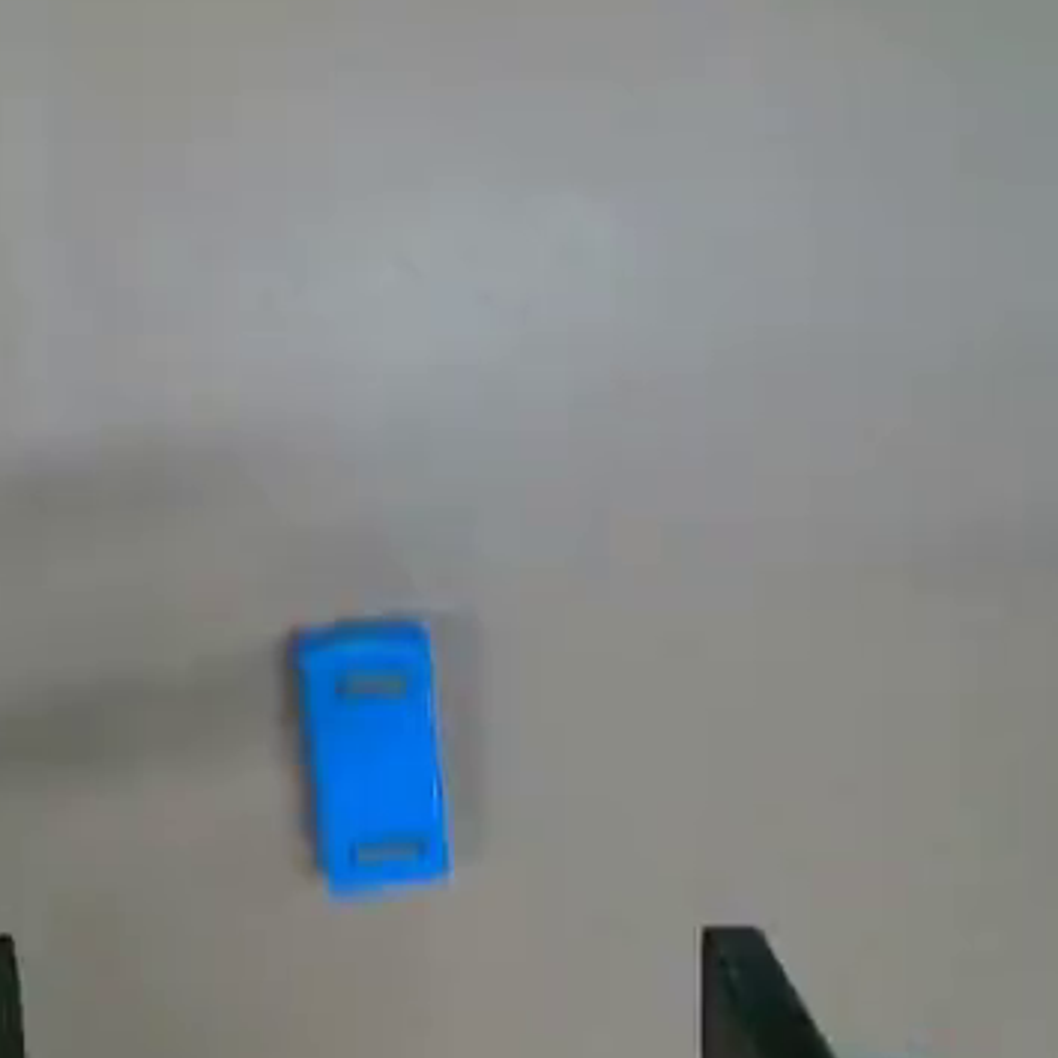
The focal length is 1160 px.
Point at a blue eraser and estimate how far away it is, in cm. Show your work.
Position in the image: (366, 682)
Edges: (359, 624), (389, 885)
Apparent size = sqrt((389 - 359)^2 + (885 - 624)^2) = 263 px
Real size: about 11.2 cm
Depth = focal length * real size / apparent size = 1160 * 11.2 / 263 = 49.4 cm
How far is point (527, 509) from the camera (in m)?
0.502
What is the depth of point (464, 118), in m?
0.477
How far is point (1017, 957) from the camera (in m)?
0.561
